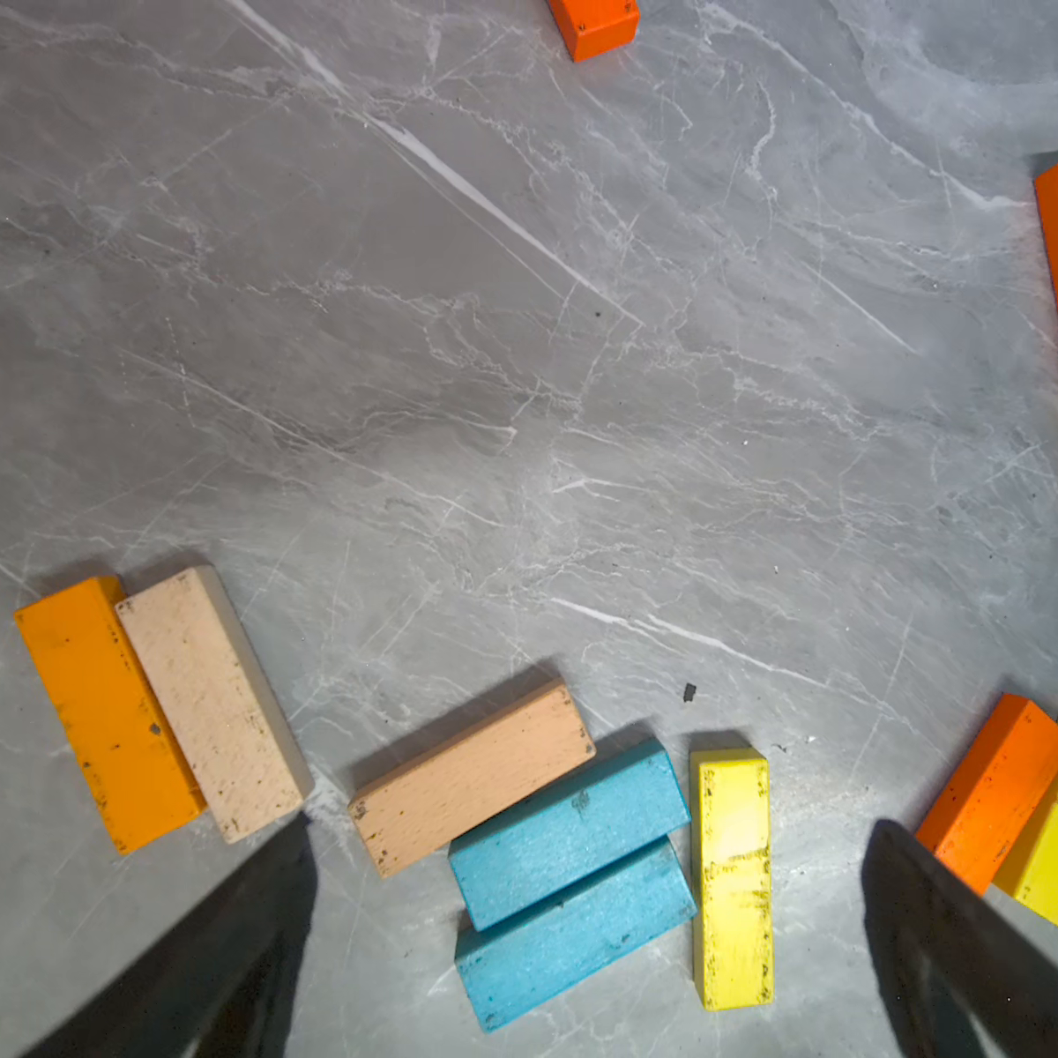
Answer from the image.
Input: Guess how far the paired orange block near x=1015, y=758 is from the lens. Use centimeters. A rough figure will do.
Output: I'd estimate 25 cm.
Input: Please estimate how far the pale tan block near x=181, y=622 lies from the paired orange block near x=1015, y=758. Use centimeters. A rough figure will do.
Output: It's about 33 cm.
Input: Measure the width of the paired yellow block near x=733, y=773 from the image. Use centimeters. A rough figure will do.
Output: I'd estimate 3 cm.
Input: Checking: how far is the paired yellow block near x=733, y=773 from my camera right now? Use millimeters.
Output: 234 mm or so.
